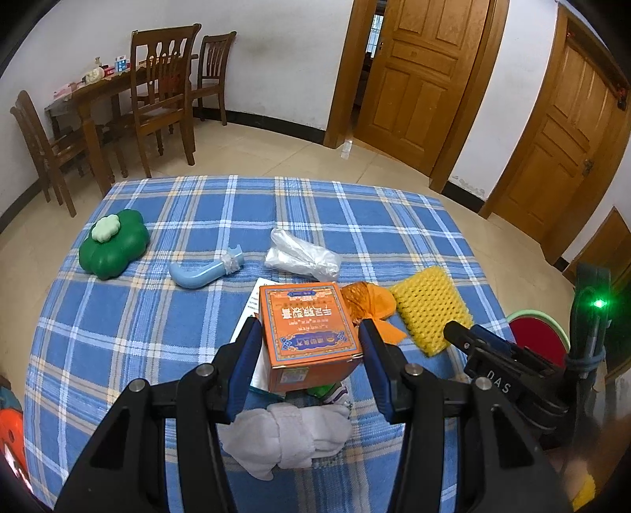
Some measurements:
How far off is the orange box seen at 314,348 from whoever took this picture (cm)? 10.5 cm
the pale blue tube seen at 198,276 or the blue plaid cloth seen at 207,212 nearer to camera the pale blue tube
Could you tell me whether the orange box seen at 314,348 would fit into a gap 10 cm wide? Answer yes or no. yes
